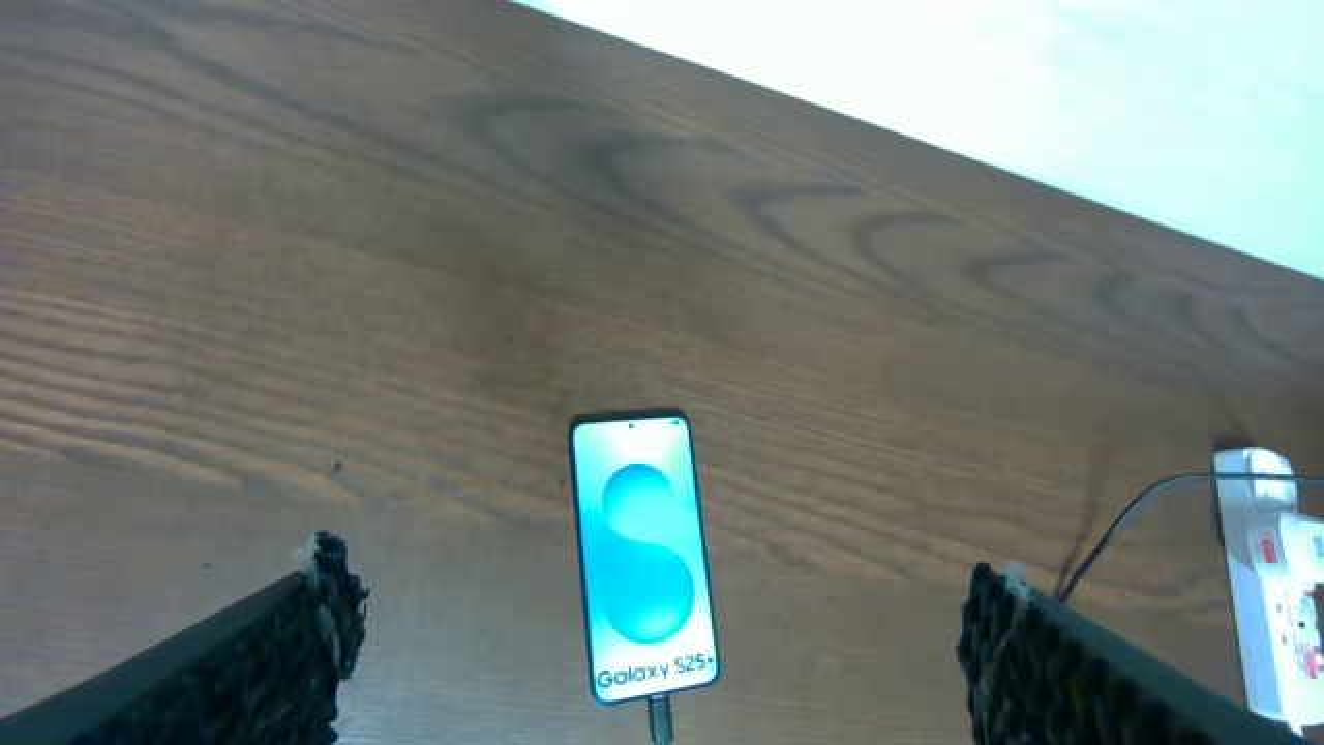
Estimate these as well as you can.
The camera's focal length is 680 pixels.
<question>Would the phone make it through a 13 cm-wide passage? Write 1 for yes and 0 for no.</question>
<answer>1</answer>
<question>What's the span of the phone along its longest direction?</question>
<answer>around 16.1 cm</answer>
